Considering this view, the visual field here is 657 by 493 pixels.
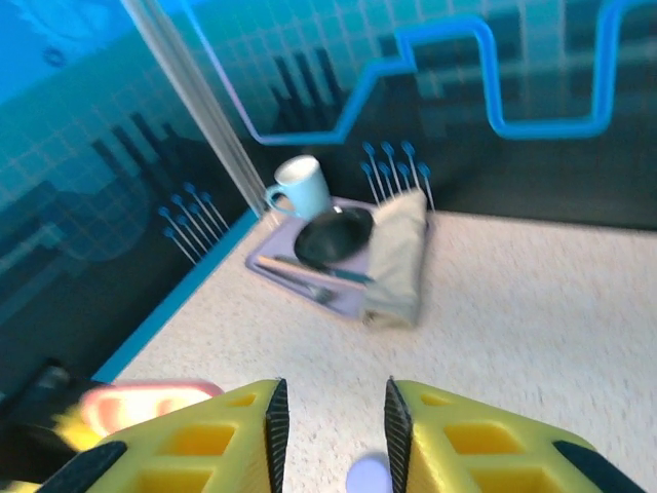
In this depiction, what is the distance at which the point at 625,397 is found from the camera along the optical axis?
15.19 inches

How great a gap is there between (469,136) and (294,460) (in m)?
0.474

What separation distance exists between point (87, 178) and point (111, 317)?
25.5 centimetres

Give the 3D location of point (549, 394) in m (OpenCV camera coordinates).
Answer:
(0.228, 0.150, 0.413)

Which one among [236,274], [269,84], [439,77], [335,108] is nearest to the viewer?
[439,77]

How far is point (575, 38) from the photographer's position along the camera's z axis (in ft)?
1.345

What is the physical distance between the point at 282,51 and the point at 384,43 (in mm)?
182

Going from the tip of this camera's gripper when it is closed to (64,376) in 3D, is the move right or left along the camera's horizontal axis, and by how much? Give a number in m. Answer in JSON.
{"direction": "left", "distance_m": 0.138}

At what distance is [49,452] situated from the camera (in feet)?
0.589

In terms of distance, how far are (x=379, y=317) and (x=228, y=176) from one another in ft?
1.738

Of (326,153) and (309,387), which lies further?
(326,153)

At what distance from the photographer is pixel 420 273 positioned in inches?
22.90

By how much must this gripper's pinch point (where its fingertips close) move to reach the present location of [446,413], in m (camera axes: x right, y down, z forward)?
(0.019, -0.006, -0.022)

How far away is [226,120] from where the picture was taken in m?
0.827

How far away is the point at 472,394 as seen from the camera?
0.443 metres

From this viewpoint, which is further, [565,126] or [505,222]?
[505,222]

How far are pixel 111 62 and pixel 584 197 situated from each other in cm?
76.7

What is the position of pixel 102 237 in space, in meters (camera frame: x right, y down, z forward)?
(-0.403, -0.023, 0.706)

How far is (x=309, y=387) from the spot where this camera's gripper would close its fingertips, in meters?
0.458

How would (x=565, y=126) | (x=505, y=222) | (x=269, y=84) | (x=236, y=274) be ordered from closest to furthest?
(x=565, y=126) → (x=505, y=222) → (x=269, y=84) → (x=236, y=274)

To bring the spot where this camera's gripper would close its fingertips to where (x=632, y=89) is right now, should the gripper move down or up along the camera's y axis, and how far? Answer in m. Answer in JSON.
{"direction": "up", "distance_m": 0.202}

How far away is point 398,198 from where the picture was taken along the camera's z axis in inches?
26.79

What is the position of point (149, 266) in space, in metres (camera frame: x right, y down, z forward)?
(-0.352, 0.031, 0.781)

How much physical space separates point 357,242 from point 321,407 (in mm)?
282

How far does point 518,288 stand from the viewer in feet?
1.705

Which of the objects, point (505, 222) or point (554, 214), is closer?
point (554, 214)

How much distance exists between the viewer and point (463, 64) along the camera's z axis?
49.1 centimetres
